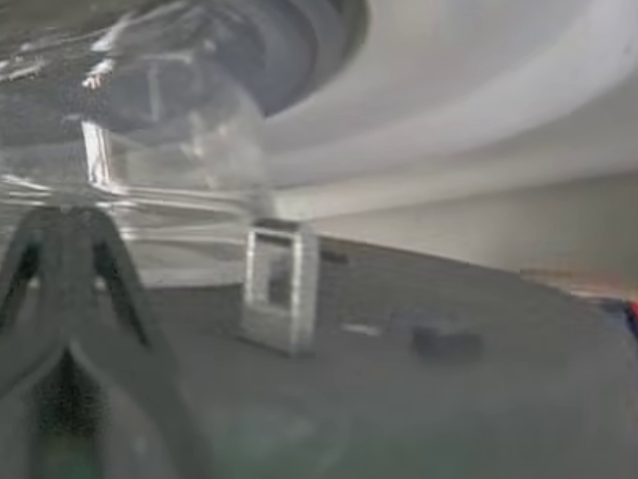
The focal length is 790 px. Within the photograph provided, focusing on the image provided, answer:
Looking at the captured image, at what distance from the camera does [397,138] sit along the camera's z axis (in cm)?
42.1

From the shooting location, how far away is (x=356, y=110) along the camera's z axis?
37.2cm

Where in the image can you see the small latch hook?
[283, 288]

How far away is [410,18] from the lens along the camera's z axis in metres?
0.264

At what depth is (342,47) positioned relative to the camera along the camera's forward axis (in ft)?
0.922

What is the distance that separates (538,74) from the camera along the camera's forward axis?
0.322 m

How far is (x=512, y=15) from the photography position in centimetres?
26.9
